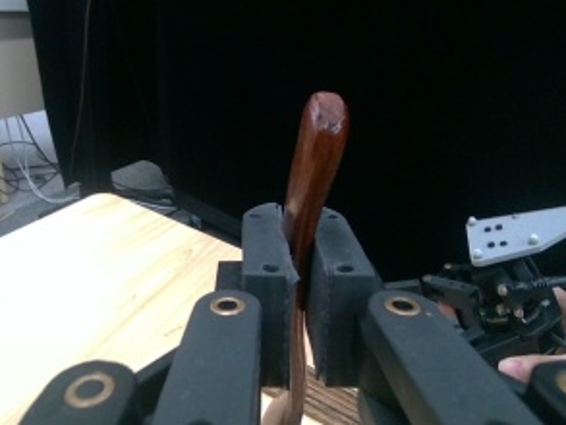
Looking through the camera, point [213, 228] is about 59.5 inches away.
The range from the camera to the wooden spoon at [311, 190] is 3.4 inches.
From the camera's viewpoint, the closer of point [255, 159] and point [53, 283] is point [53, 283].
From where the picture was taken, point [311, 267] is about 3.7 inches away.
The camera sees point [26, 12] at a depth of 51.2 inches.
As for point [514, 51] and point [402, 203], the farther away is point [402, 203].
